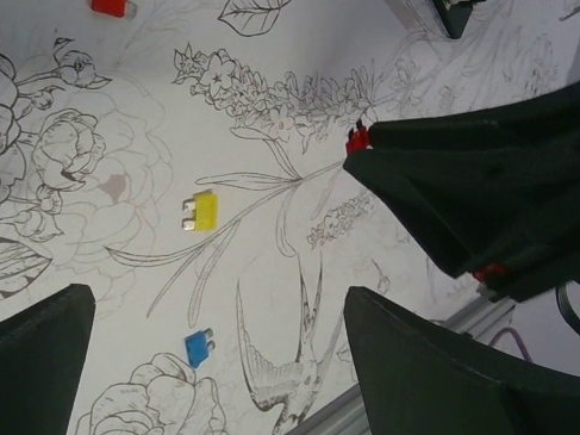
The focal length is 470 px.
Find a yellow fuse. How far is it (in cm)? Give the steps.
Position in the image: (204, 206)
Edges: (200, 193), (200, 230)
Size in pixels = 230 - 193 = 37 px
Real size ≈ 1.9 cm
Depth = focal length * real size / size in pixels = 470 * 1.9 / 37 = 24.1 cm
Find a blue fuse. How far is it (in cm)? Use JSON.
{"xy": [199, 345], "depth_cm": 26.8}
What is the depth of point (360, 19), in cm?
28.0
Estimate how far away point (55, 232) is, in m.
0.191
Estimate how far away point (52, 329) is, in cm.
11.5
